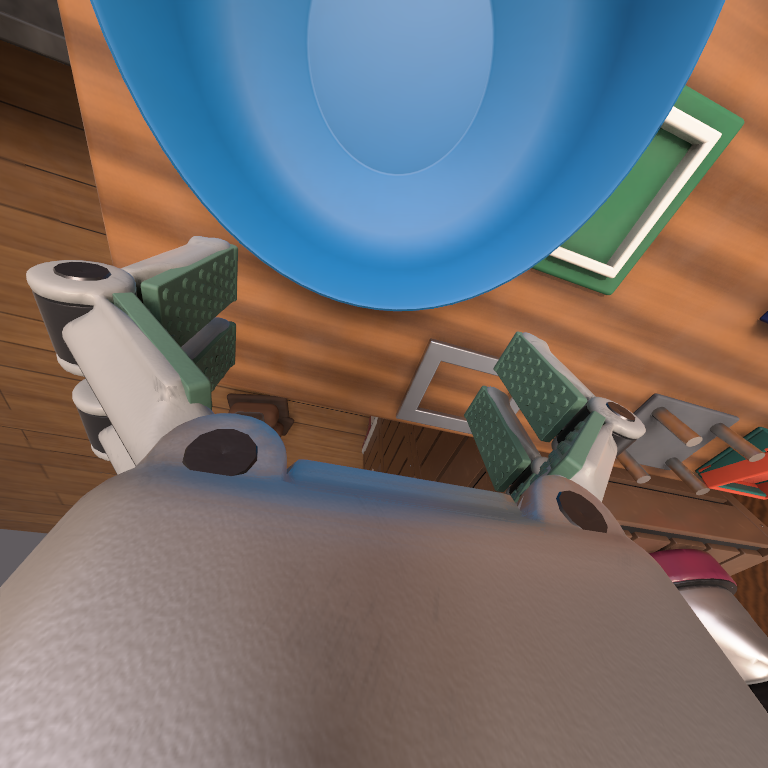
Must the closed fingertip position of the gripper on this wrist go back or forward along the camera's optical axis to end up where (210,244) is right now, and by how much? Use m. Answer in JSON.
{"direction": "back", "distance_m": 0.036}

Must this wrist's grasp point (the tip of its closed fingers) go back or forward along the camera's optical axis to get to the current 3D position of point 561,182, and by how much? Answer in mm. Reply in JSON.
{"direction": "forward", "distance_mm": 55}

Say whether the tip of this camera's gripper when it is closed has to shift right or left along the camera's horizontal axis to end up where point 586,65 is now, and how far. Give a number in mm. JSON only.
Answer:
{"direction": "right", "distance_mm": 120}

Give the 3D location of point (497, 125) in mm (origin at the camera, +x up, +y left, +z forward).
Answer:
(171, -75, 194)

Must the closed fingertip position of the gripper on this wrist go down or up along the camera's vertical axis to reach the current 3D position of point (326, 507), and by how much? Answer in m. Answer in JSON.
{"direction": "down", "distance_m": 0.031}

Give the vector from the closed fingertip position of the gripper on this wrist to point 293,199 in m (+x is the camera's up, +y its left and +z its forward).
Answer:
(0.111, 0.058, 0.074)

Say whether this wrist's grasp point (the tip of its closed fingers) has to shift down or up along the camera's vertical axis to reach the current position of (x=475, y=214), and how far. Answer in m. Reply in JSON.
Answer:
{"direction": "up", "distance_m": 0.108}

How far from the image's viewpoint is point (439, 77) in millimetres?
184

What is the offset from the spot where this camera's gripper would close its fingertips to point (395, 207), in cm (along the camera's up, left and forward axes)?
(11.5, -1.3, 9.0)

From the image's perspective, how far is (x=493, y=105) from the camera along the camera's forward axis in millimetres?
190

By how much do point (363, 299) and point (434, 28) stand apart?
160 millimetres

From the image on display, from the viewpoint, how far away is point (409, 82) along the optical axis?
0.608 ft

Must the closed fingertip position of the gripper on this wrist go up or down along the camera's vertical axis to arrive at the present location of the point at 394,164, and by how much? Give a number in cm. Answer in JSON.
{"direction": "up", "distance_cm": 14.1}

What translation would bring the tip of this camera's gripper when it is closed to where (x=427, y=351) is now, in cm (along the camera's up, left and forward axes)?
(1.7, -4.9, 17.3)

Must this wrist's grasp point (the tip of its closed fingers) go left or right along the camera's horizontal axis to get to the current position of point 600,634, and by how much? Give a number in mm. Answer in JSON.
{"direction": "right", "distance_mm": 28}

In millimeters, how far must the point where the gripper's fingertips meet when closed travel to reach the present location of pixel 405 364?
192

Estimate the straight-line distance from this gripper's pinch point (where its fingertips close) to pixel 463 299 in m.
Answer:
0.095

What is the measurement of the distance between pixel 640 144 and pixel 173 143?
0.775 ft

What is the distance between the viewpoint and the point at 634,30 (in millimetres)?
148

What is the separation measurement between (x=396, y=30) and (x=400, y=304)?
15.6 centimetres
